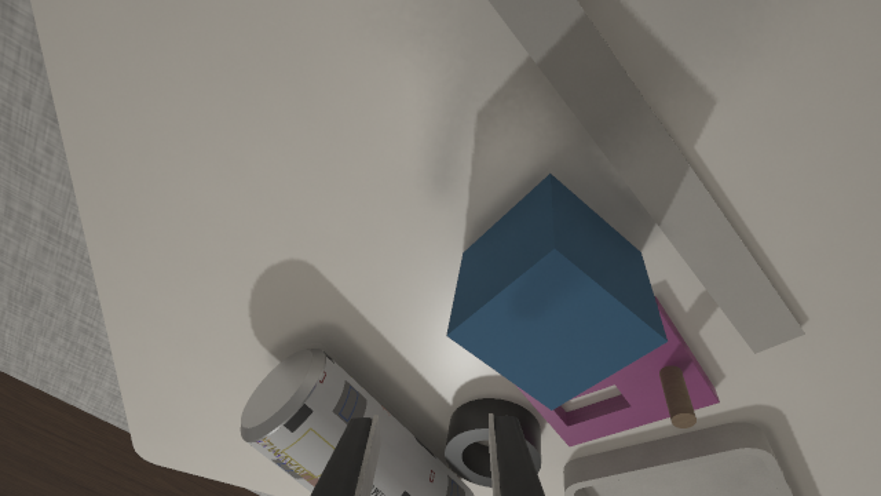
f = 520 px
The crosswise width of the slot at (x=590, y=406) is 0.7 inches.
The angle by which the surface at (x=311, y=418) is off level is 51 deg.
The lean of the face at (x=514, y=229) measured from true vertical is 0 deg.
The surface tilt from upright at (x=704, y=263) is 90 deg.
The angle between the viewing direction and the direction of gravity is 35 deg.
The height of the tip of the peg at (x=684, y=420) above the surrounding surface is 1.0 inches.
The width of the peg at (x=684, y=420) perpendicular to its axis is 0.4 inches.
